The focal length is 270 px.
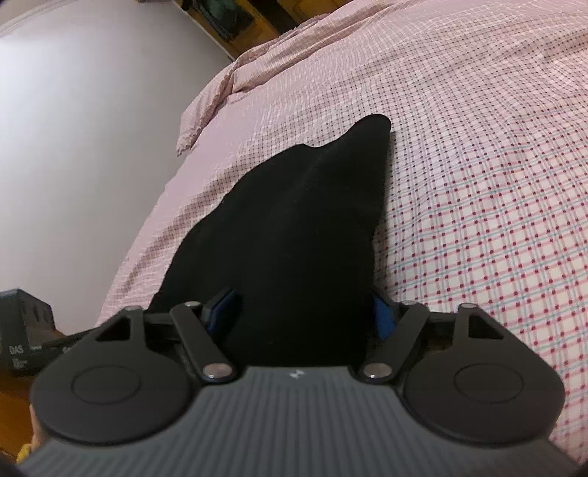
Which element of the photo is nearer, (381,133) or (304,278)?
(304,278)

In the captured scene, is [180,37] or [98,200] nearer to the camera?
[98,200]

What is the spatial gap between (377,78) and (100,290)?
5.642 feet

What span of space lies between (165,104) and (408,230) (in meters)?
2.366

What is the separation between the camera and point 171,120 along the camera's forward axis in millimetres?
1924

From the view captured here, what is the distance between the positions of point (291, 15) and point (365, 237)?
3059 millimetres

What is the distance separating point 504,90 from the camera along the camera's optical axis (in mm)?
148

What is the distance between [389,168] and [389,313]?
0.385ft

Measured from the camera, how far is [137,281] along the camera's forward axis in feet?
1.401

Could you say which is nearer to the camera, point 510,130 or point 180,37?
point 510,130

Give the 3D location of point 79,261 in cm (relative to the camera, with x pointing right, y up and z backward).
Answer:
(-129.8, -17.9, -122.3)

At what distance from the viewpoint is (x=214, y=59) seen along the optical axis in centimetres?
249.0

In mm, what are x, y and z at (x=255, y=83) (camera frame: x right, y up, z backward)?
(-149, 496, -812)

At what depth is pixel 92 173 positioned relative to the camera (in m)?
1.366

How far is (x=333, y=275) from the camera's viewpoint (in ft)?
0.373

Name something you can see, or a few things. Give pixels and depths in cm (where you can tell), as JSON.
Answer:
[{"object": "bedspread", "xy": [477, 183], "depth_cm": 12.9}, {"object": "black box", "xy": [22, 330]}, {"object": "white wall", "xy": [92, 128], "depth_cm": 137.4}]

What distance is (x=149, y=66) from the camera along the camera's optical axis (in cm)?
180.9

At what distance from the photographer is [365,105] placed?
263 millimetres
